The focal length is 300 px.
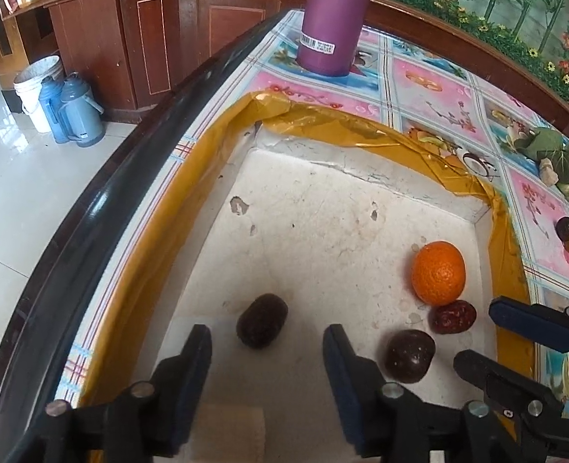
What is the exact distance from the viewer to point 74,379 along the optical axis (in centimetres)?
10.7

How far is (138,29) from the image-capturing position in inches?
36.48

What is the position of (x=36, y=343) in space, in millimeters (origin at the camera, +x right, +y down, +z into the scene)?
(-131, 57, 111)

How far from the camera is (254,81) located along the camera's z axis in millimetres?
255

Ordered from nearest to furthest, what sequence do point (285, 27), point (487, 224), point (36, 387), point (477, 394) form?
point (36, 387), point (477, 394), point (487, 224), point (285, 27)

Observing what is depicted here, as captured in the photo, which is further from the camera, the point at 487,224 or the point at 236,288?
the point at 487,224

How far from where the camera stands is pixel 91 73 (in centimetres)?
105.7

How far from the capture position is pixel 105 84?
110.4cm

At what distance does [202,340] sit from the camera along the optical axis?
100 millimetres

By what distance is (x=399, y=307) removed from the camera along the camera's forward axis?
0.157m

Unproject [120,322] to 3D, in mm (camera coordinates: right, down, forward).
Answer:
(-57, 31, 90)

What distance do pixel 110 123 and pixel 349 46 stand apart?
57.87 inches

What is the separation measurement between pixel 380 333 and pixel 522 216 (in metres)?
0.214

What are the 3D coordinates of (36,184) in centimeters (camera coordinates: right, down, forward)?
(-116.2, -25.3, 105.6)

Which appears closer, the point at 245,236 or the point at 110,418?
the point at 110,418

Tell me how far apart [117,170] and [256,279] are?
12.4 centimetres

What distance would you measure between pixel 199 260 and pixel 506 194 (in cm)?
28.8

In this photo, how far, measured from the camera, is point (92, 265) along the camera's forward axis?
0.463 feet

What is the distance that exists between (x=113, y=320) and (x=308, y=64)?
304 millimetres

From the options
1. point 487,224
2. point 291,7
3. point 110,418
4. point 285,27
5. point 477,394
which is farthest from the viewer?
point 291,7

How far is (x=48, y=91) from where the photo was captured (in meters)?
0.958

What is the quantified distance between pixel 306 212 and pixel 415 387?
11.7 cm
